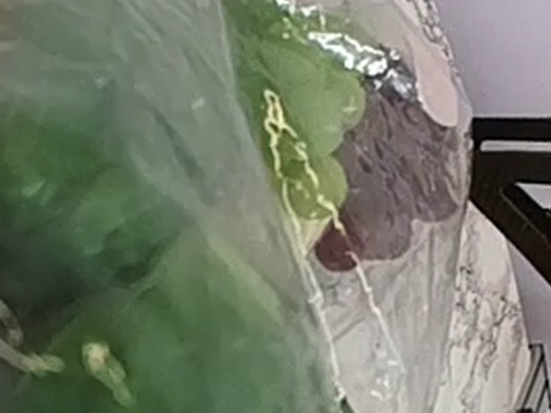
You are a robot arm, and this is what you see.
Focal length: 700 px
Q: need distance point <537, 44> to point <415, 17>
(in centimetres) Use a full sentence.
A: The real-world distance between point <537, 44> and point <415, 17> is approximately 14.0 centimeters.
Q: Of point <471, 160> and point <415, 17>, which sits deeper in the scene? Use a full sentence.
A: Of point <471, 160> and point <415, 17>, the more remote from the camera is point <415, 17>.
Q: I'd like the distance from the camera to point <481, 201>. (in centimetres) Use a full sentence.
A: The estimated depth of point <481, 201> from the camera is 23.9 centimeters.
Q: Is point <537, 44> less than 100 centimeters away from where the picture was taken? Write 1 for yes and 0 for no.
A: 1
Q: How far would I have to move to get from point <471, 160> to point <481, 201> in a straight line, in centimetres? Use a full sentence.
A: The Euclidean distance from point <471, 160> to point <481, 201> measures 1.5 centimeters.
